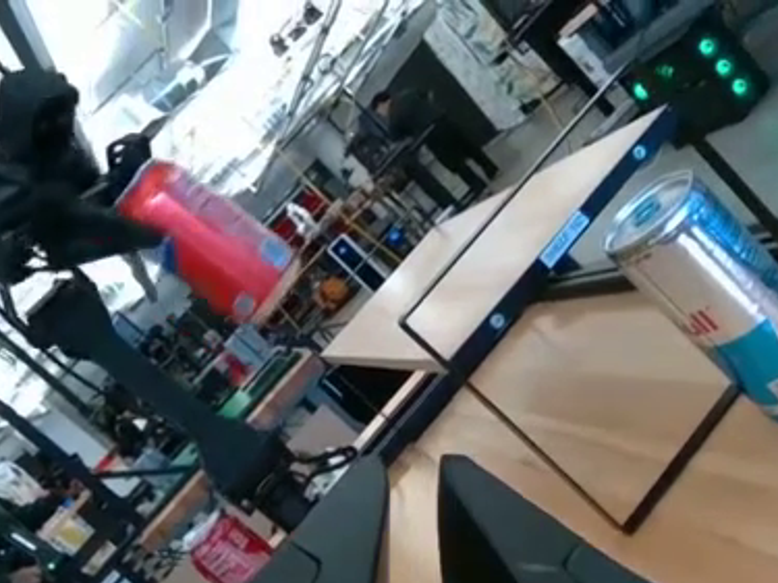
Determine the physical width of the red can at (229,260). 6.2 centimeters
